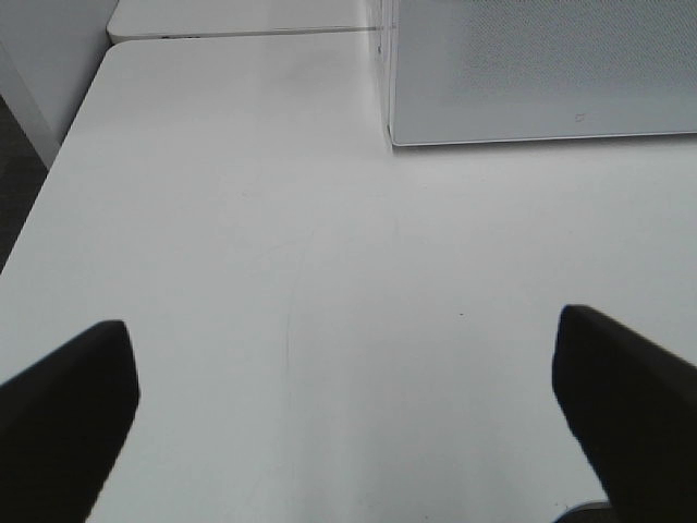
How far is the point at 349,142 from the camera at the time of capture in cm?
56.3

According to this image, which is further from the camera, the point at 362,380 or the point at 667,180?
the point at 667,180

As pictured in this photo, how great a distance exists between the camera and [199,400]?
0.387m

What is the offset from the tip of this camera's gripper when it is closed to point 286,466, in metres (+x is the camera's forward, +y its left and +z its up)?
(0.234, 0.039, -0.119)

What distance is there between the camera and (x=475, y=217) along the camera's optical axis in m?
0.490

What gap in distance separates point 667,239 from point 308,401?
33.4 centimetres

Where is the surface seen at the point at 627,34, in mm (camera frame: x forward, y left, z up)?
(458, -237, 171)

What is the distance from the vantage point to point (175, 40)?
27.64 inches

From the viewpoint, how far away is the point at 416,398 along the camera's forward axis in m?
0.382

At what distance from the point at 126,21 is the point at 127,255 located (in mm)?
417

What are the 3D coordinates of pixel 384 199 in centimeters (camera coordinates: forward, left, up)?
(50.8, -3.6, 3.6)

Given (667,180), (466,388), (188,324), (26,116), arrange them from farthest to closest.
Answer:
(26,116) > (667,180) > (188,324) > (466,388)

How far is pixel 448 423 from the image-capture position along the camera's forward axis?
0.370 metres

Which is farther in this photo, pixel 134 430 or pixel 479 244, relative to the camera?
pixel 479 244

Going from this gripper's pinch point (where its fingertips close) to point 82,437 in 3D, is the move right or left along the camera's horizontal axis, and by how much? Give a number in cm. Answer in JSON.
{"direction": "left", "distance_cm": 4.8}

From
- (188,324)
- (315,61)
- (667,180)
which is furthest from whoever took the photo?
(315,61)

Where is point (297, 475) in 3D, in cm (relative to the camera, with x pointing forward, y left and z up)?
(35.2, 3.2, -15.5)

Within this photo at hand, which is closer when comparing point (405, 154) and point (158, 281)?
point (158, 281)

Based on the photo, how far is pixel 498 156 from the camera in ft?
1.774

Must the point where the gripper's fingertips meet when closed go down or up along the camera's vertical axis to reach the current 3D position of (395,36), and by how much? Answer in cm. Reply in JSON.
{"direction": "up", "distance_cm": 20.2}

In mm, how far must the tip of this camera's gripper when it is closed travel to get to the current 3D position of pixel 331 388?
279

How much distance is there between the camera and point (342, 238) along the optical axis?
47.9cm

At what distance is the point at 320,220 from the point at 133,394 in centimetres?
37.7

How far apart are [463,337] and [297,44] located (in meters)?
0.451

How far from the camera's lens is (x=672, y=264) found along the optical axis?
44.9 cm

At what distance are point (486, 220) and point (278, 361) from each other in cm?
22.4

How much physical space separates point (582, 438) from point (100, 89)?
661 mm
